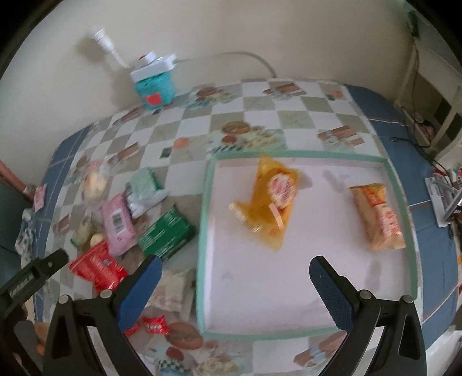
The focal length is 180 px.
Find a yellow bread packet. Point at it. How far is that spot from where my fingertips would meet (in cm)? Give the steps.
Where the fingertips would meet: pixel (235, 253), depth ≈ 12.9 cm
Yellow bread packet: pixel (267, 214), depth ≈ 18.9 cm
Forward = object depth − fingertip depth = 18.9 − 12.9 = 6.0 cm
Right of the fingertips ≈ 3.4 cm
Down from the fingertips ≈ -2.5 cm
Total distance = √(forward² + right² + down²) = √(6.0² + 3.4² + (-2.5)²) = 7.3 cm
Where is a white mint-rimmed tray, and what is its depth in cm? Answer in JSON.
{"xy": [255, 291], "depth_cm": 19.0}
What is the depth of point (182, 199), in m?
0.256
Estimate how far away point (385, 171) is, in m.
0.219
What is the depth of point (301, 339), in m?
0.156
